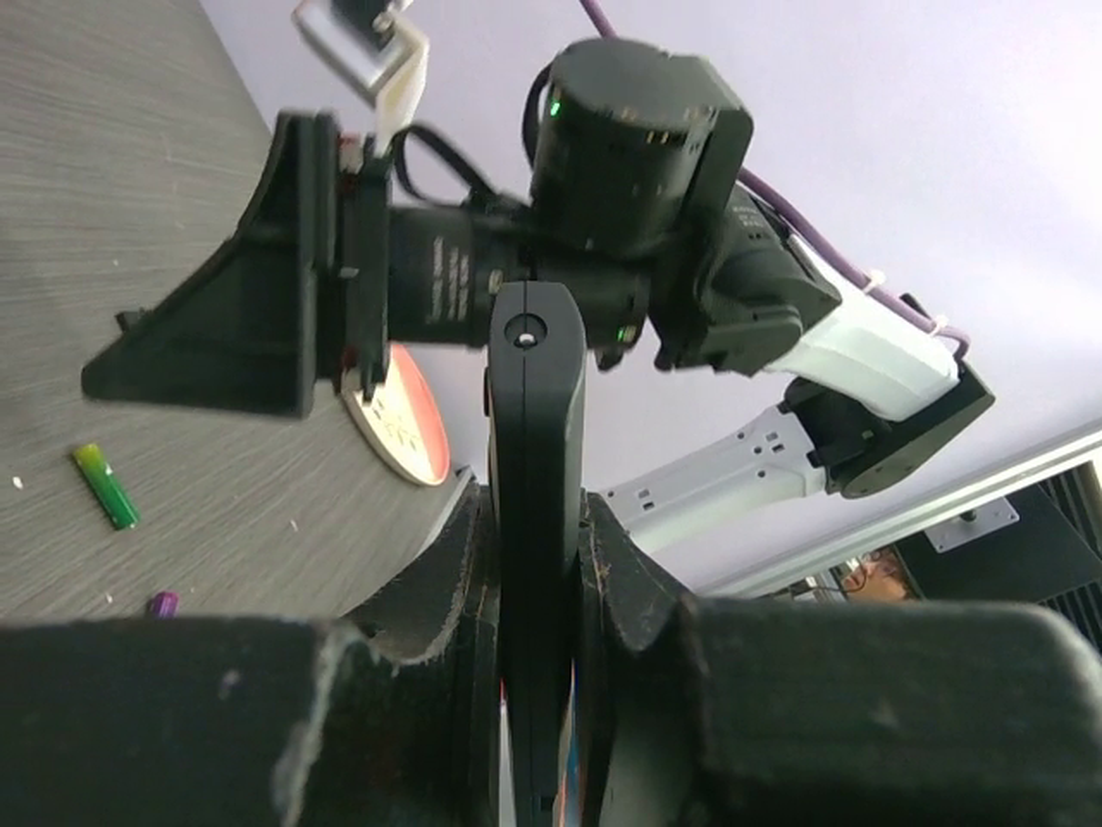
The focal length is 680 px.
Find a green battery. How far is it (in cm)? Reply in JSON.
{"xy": [97, 472], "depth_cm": 31.3}
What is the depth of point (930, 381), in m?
0.416
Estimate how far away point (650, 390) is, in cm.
83.1
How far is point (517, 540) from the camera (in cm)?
9.3
